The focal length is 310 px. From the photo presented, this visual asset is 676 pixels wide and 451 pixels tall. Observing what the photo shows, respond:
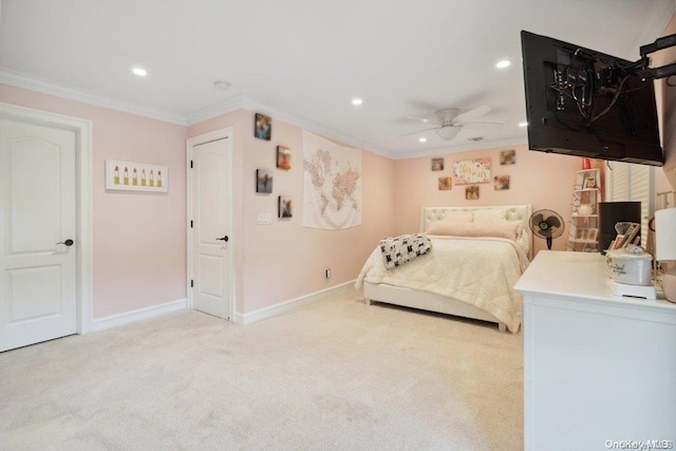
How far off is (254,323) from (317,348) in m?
0.93

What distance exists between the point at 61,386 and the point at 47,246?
1.42 metres

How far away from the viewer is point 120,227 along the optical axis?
3.25 meters

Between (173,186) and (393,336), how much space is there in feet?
9.74

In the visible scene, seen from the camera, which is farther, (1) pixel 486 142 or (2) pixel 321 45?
(1) pixel 486 142

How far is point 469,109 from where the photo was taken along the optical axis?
3.56 metres

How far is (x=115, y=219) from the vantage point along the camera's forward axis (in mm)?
3213

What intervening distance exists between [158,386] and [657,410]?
8.37 feet

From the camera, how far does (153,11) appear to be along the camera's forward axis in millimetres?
1853

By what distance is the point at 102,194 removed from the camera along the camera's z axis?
3.12 m

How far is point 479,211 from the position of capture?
5.14m

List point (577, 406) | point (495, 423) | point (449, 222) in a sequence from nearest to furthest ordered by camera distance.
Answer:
1. point (577, 406)
2. point (495, 423)
3. point (449, 222)

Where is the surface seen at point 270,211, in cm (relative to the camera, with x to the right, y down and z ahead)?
(-76, -16, 356)

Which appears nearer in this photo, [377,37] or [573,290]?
[573,290]

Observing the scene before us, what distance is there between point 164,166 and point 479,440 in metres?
3.79

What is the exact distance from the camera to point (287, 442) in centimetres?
157

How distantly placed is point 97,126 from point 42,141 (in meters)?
0.45

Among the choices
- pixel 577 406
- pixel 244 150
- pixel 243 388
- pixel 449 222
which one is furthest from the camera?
pixel 449 222

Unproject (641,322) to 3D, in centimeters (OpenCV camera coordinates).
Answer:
(107, 34, 111)

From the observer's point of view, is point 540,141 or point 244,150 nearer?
point 540,141

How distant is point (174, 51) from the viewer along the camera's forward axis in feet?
7.53

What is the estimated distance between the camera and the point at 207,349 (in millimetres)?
2676

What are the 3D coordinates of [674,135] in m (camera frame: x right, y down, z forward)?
(1.85, -0.49, 1.72)
